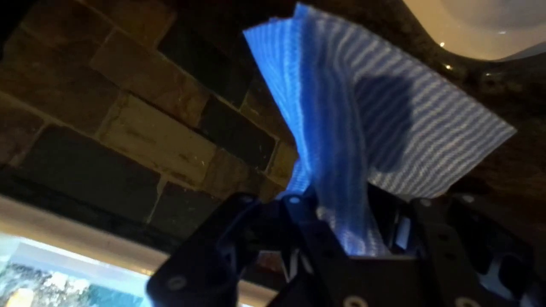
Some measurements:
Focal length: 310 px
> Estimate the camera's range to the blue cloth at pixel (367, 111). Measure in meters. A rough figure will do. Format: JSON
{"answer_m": 0.15}
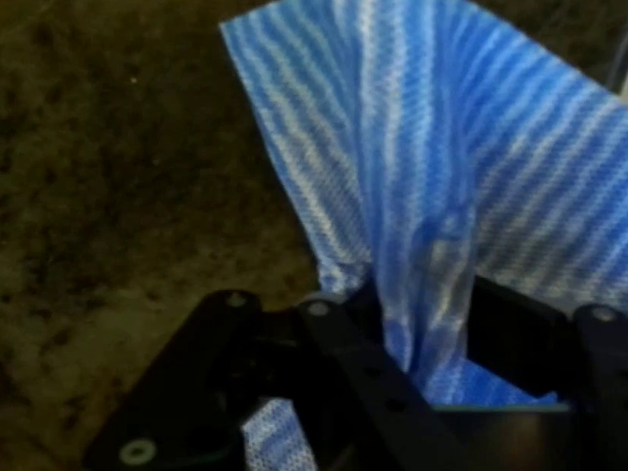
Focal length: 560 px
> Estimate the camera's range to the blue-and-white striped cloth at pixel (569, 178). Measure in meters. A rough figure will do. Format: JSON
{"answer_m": 0.14}
